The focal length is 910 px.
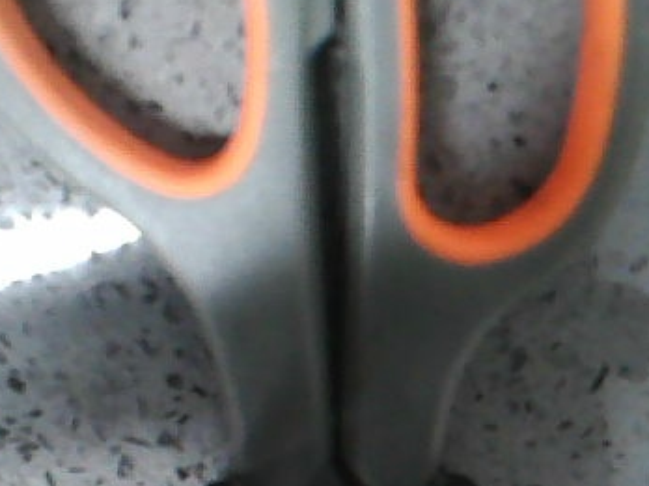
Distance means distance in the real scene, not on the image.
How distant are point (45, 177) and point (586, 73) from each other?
0.067 meters

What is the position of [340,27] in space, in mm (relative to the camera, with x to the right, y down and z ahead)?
(2, -24, 102)

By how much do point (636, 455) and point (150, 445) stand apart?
68mm

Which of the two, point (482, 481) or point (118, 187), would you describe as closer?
point (118, 187)

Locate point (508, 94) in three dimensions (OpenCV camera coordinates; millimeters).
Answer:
(23, -18, 114)

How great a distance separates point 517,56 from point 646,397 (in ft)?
0.164

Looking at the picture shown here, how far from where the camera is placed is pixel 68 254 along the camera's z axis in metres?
0.117

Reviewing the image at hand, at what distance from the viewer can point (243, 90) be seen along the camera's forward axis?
113mm

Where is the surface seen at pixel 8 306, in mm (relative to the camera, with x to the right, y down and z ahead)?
(-41, 8, 118)

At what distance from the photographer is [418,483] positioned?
0.113m

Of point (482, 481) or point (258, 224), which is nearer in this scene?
point (258, 224)

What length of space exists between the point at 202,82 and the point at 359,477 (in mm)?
52

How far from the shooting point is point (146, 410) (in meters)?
0.122

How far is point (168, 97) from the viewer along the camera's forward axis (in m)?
0.112

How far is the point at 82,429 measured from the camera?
0.122 meters

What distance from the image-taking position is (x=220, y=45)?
11.1cm

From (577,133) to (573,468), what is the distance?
0.157 ft

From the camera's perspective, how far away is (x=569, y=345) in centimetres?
12.2

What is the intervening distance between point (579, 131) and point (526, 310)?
0.081 feet

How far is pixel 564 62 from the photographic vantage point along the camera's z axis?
0.113 meters
